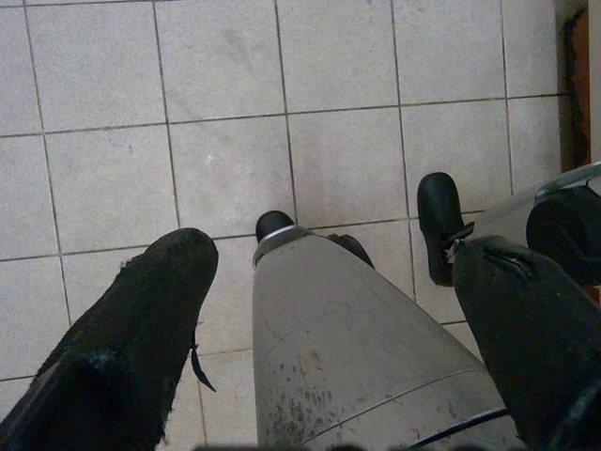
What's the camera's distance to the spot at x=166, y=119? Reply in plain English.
In camera coordinates, the spot at x=166, y=119 has a depth of 609 mm.
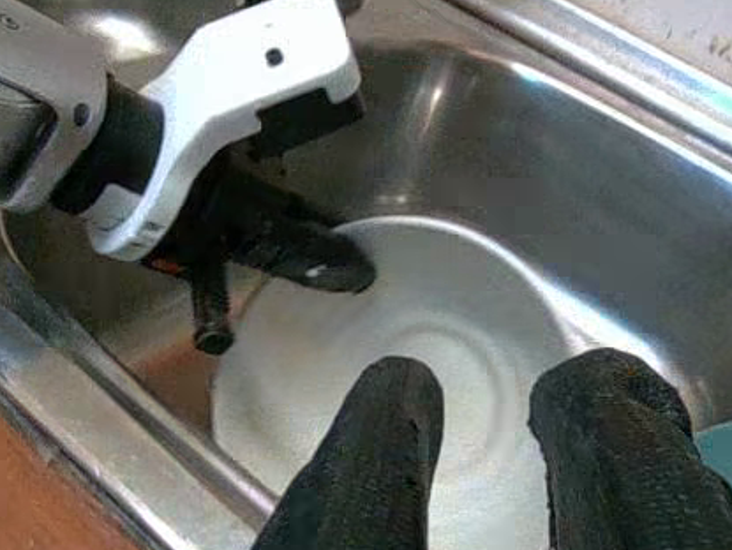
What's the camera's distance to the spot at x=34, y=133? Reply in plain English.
In camera coordinates, the spot at x=34, y=133 has a depth of 220 mm.
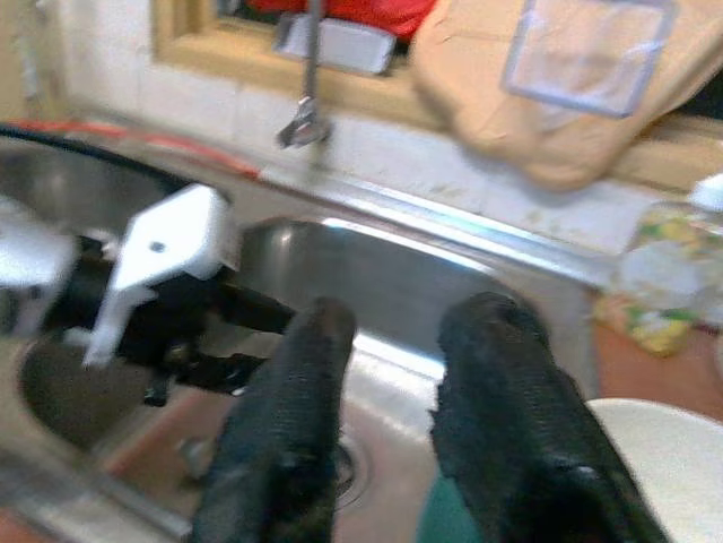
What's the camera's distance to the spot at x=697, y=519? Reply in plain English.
In camera coordinates, the spot at x=697, y=519 has a depth of 195 mm.
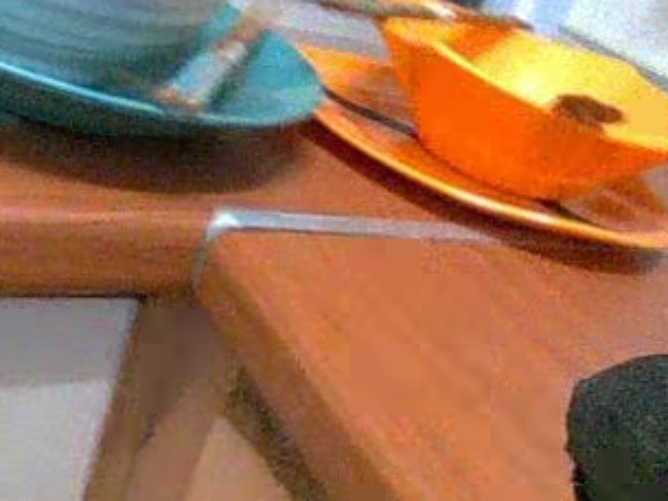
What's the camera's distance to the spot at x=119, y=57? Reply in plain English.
In camera coordinates, the spot at x=119, y=57 has a depth of 339 mm.
